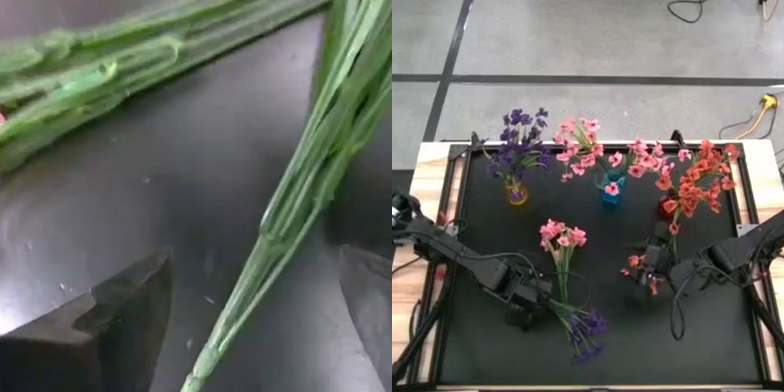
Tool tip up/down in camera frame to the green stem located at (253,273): down
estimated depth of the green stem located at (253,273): 0.13 m
